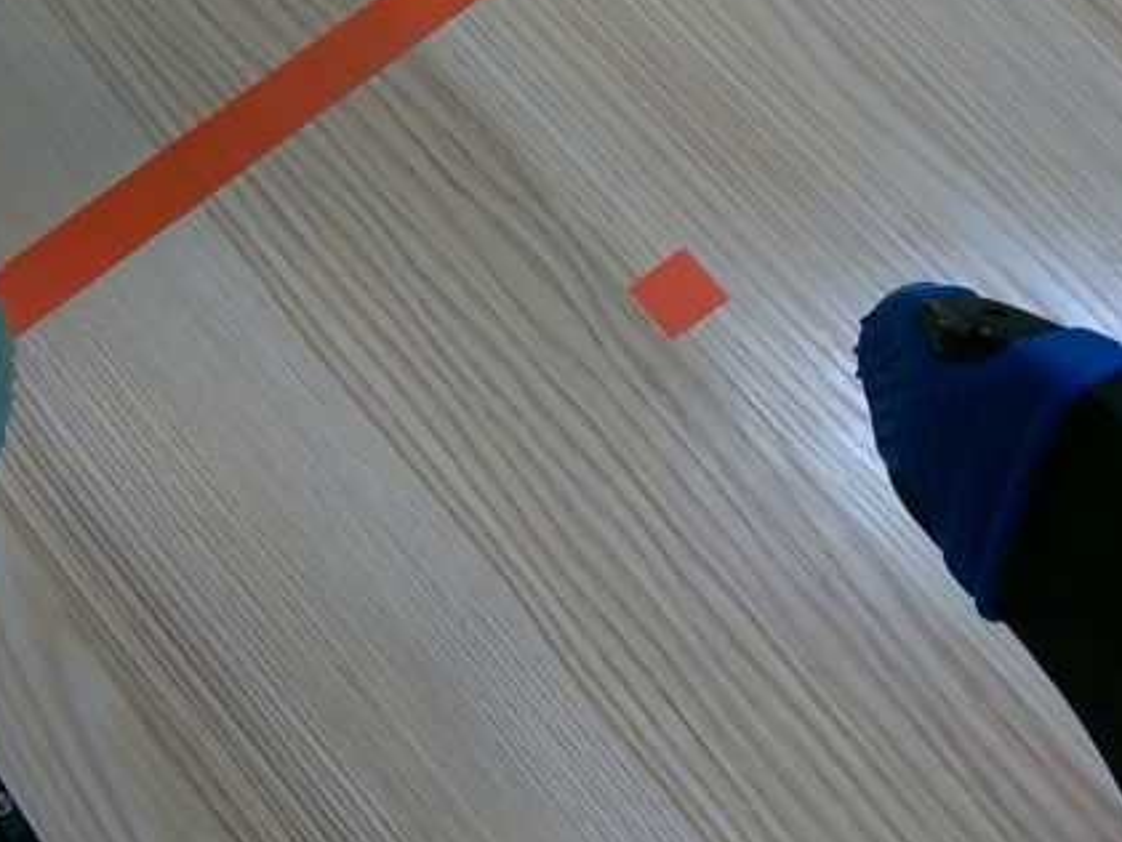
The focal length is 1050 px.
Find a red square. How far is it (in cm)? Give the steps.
Pixel: (680, 297)
Endpoints: (656, 266), (698, 321)
Size in the image = √((698 − 656)² + (321 − 266)²) = 69 px
Physical size ≈ 1.9 cm
Depth = focal length × physical size / size in the image = 1050 × 1.9 / 69 = 28.9 cm
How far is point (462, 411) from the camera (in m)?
0.28
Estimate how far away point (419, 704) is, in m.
0.26
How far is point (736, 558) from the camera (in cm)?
26.6
